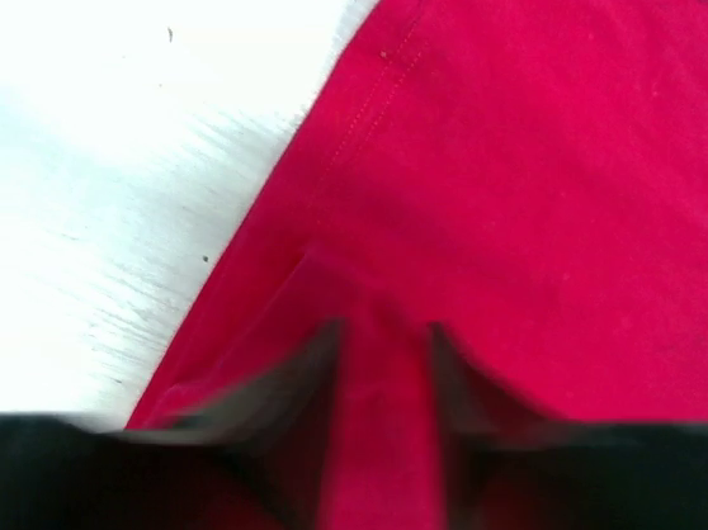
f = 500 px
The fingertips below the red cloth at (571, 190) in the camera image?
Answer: yes
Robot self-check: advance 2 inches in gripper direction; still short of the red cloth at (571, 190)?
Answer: yes
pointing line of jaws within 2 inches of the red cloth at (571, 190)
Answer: no
